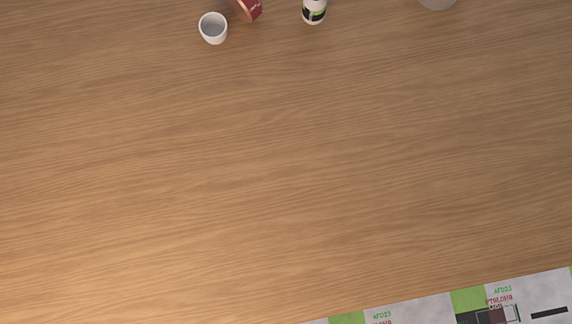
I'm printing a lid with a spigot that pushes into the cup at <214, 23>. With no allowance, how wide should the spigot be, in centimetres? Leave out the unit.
4.5
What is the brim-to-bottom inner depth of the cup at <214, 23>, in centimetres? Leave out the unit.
3.7
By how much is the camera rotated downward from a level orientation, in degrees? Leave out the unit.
79
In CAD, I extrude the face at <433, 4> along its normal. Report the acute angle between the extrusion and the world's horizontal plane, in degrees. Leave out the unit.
4
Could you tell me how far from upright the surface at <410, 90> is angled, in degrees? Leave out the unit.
90
